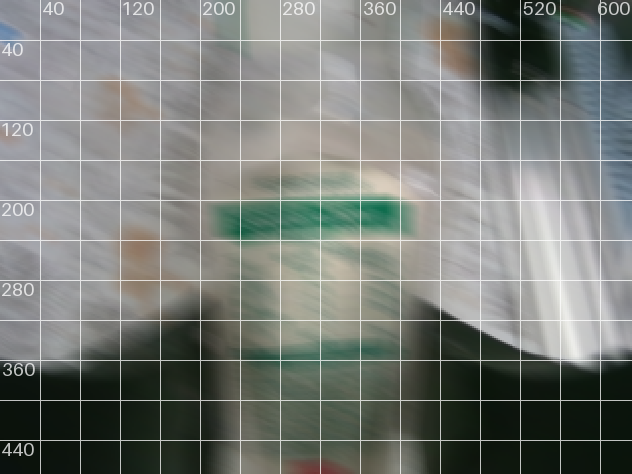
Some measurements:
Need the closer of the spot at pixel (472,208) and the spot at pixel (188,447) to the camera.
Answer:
The spot at pixel (188,447)
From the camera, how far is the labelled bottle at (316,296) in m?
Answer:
0.088 metres
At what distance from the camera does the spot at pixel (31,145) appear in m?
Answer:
0.490 metres
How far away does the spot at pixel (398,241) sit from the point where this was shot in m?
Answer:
0.088 metres
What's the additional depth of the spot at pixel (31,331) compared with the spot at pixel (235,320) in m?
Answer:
0.321 metres
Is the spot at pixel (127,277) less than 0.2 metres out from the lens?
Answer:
No
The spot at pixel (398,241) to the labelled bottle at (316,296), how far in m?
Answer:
0.023 metres
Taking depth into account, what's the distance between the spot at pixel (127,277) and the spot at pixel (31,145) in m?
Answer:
0.244 metres
